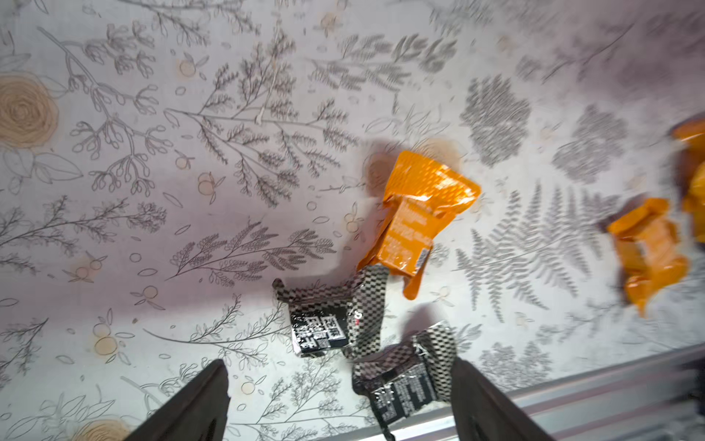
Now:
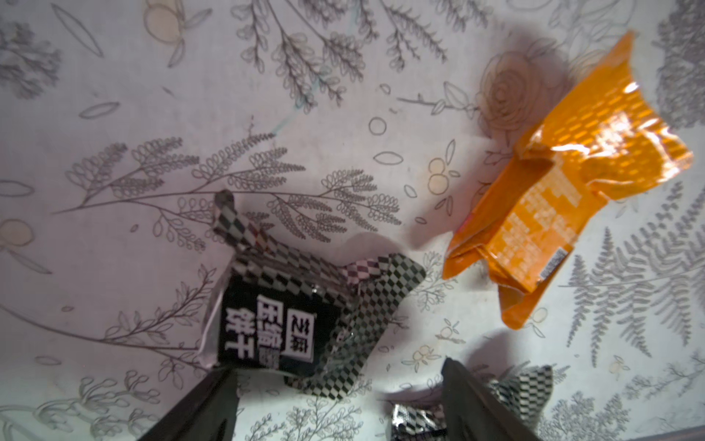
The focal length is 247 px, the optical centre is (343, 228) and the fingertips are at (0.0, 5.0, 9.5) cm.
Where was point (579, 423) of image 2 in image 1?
[507, 367]
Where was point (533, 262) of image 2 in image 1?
[409, 259]
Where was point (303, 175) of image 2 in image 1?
[278, 238]
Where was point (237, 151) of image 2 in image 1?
[244, 233]
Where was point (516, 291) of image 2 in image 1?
[406, 277]
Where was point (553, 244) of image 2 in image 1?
[419, 247]
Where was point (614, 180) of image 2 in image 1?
[448, 205]
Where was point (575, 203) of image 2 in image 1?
[424, 223]
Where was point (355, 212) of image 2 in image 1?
[309, 251]
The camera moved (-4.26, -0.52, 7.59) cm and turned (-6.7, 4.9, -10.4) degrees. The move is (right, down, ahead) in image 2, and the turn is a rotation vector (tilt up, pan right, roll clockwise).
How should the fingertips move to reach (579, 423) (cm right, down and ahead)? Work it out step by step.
Match in image 1: (507, 367)
Lens distortion: small
With the camera's turn undone = (507, 367) rotated by (6.7, -4.9, 10.4) degrees = (448, 348)
Disparity in x = 448 - 579 = -131 px
Pixels from centre = 448 - 343 = 105 px
Depth = (focal length * move right - pixels from centre * move ahead) / disparity = (247 * (-4.26) - 105 * 7.59) / (-131) = (-1052.22 - 796.95) / (-131) = -1849.17 / (-131) = 14.1 cm
Right of the camera: about 13.6 cm
Down from the camera: about 10.4 cm
Offset = (right, down, depth) - fingertips = (13.6, 10.4, 14.1) - (0.0, 5.0, 9.5) = (13.6, 5.4, 4.6) cm
Between the fingers? no
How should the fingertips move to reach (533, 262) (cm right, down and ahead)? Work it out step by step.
Match in image 1: (409, 259)
Lens distortion: small
With the camera's turn undone = (409, 259) rotated by (6.7, -4.9, 10.4) degrees = (382, 239)
Disparity in x = 382 - 533 = -151 px
Pixels from centre = 382 - 343 = 39 px
Depth = (focal length * move right - pixels from centre * move ahead) / disparity = (247 * (-4.26) - 39 * 7.59) / (-151) = (-1052.22 - 296.01) / (-151) = -1348.23 / (-151) = 8.9 cm
Right of the camera = (x - centre x) * depth / focal length = (533 - 343) * 8.9 / 247 = 6.8 cm
Down from the camera = (y - centre y) * depth / focal length = (262 - 228) * 8.9 / 247 = 1.2 cm
Offset = (right, down, depth) - fingertips = (6.8, 1.2, 8.9) - (0.0, 5.0, 9.5) = (6.8, -3.8, -0.6) cm
Between the fingers? no
